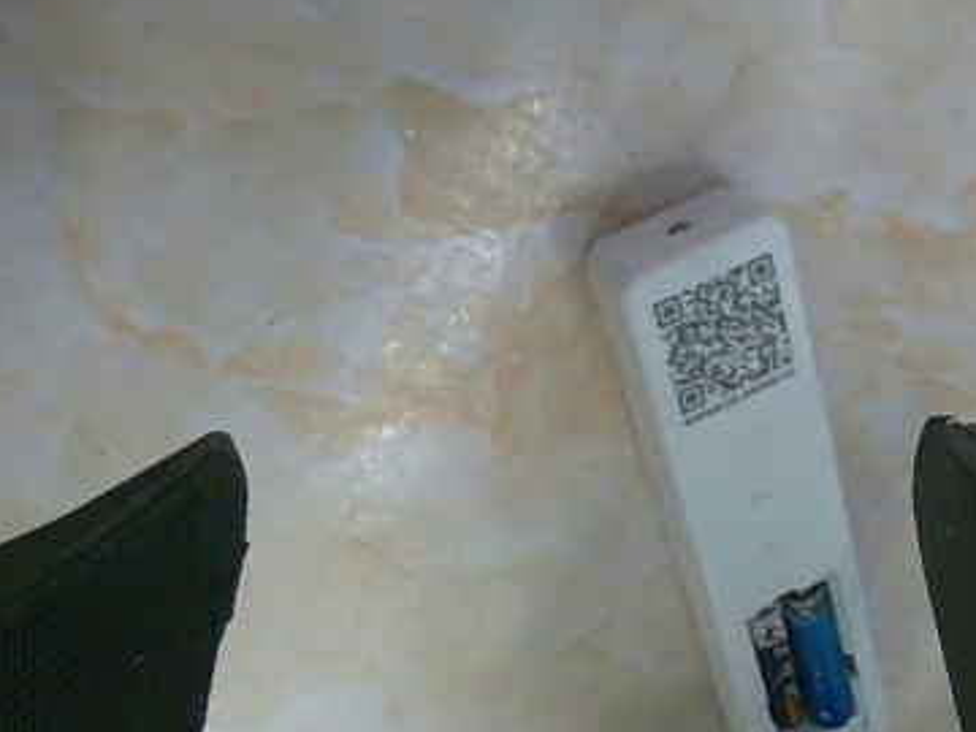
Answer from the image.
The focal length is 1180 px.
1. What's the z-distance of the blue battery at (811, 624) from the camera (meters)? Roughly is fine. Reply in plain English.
Roughly 0.26 metres.
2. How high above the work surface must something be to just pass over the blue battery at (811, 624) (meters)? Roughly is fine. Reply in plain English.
Its top is 0.02 metres up.
